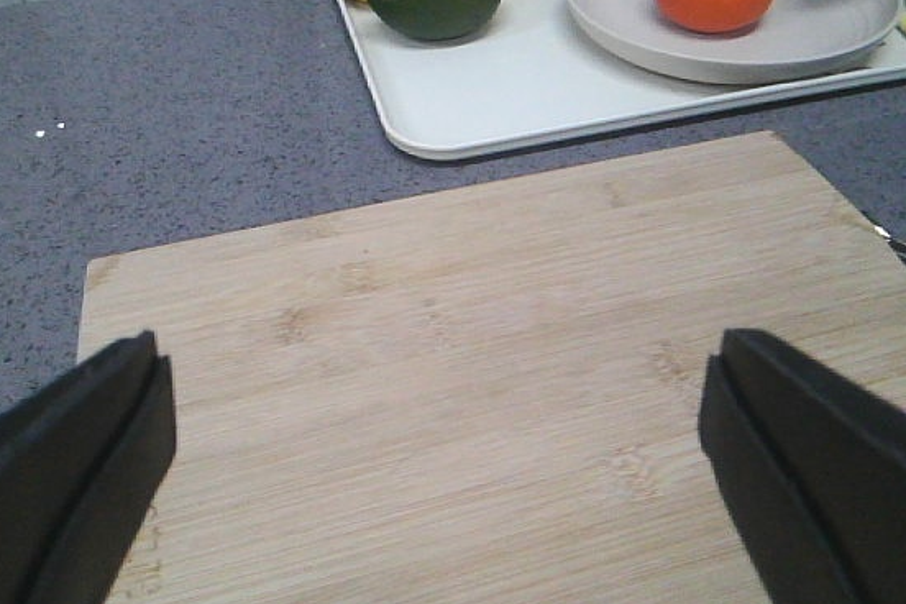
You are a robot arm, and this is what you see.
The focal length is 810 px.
the tray at column 530, row 84 left-right relation to gripper: right
the tray at column 530, row 84 z-depth (mm): 457
sensor-to-cutting board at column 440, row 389 distance (mm): 283
sideways move to the cutting board (mm; positive means right): 4
